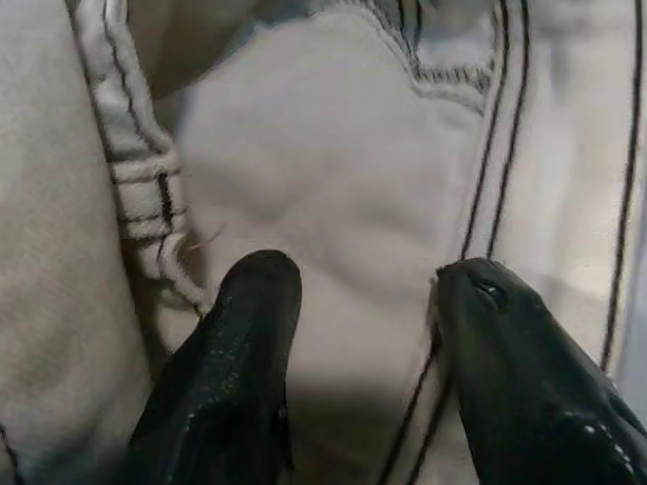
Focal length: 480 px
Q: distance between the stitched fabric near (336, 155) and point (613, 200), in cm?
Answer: ~6.2 cm.
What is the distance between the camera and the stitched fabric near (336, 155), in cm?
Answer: ~11.8 cm.
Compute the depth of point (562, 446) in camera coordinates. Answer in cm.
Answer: ~6.0 cm.
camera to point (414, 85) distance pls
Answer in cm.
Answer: ~12.6 cm.
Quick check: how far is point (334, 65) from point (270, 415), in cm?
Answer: ~9.5 cm.
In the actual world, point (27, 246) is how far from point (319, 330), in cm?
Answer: ~5.5 cm.
